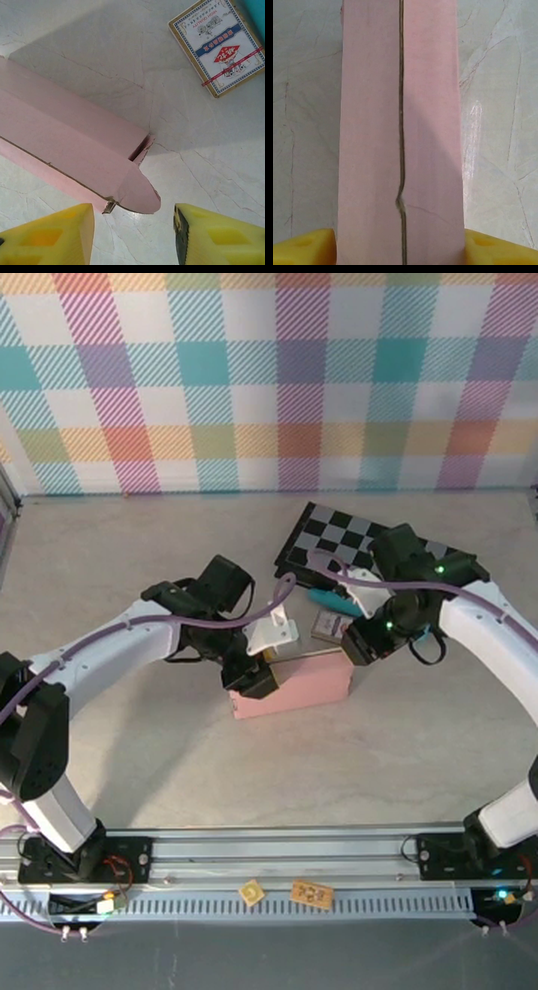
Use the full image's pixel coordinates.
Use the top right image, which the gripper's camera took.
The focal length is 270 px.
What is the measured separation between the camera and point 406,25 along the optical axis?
0.07m

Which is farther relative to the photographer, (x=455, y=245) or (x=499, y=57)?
(x=499, y=57)

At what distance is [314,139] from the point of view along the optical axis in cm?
19.5

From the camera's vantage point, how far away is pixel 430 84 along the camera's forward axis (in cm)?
7.4

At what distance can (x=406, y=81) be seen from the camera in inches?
2.81

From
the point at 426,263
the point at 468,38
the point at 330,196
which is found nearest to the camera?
the point at 426,263

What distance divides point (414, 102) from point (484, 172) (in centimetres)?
16.9

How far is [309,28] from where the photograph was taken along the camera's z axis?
0.21 m

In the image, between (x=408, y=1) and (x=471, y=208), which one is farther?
(x=471, y=208)

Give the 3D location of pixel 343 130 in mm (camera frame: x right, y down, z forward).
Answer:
(-17, -1, 76)

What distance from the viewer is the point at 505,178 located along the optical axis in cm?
22.7

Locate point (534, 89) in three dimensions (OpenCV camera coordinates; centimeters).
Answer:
(11.5, -3.9, 24.9)

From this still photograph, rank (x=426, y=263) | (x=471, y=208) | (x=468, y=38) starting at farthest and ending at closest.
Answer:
(x=468, y=38), (x=471, y=208), (x=426, y=263)

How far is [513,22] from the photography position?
0.26 m

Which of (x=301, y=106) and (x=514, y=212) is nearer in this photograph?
(x=301, y=106)

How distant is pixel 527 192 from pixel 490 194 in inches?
1.35

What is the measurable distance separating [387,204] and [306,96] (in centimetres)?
15.6

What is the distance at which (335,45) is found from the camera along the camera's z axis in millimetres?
212

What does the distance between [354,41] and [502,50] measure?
0.20 metres

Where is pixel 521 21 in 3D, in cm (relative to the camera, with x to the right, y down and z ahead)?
(10.7, -10.2, 25.9)

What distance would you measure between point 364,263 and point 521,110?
0.700 feet

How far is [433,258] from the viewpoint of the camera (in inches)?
2.65

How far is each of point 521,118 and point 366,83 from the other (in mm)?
199
